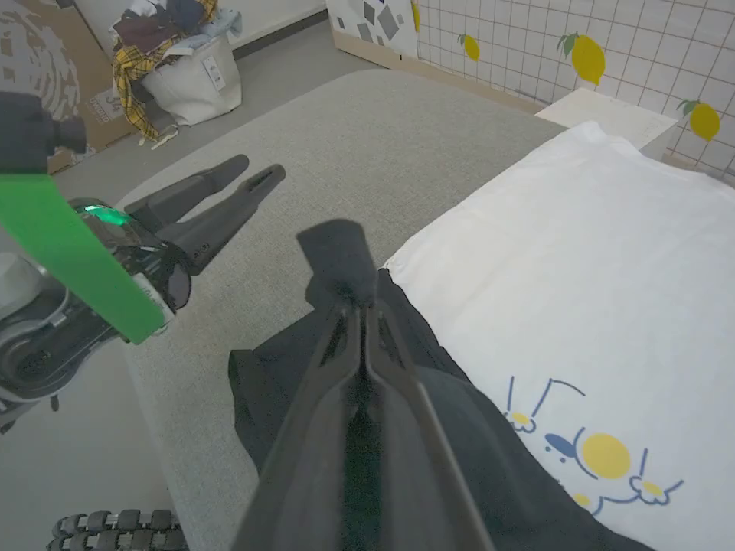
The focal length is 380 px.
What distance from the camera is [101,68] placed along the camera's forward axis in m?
1.260

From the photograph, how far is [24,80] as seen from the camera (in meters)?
1.154

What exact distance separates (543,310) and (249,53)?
1932mm

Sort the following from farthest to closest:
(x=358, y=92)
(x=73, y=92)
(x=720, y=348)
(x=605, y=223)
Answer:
(x=73, y=92), (x=358, y=92), (x=605, y=223), (x=720, y=348)

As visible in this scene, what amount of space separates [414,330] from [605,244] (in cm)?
16.1

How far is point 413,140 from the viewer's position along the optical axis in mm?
435

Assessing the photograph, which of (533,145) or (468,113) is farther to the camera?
(468,113)

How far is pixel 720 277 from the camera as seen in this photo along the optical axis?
0.263m

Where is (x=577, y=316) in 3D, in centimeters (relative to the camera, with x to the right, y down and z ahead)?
(13.9, 2.7, 25.8)

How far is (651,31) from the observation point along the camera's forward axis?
0.671 m

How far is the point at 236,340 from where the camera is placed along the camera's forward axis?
11.80 inches

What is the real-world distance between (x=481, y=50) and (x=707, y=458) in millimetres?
1054

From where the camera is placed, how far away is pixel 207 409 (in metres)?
0.267

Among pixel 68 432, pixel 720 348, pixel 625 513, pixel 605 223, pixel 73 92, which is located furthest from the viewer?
pixel 73 92

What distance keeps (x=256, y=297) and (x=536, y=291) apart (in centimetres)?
22.3

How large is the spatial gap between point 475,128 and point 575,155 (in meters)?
0.113

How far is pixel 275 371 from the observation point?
0.267 m

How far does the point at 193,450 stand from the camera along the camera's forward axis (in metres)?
0.249

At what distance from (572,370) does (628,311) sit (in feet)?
0.202

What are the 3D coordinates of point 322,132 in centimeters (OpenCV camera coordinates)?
(-5.8, -18.5, 48.3)

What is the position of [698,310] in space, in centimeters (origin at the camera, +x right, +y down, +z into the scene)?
(21.3, 2.2, 24.9)

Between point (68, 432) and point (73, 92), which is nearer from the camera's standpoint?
point (68, 432)

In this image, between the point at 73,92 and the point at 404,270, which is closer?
the point at 404,270
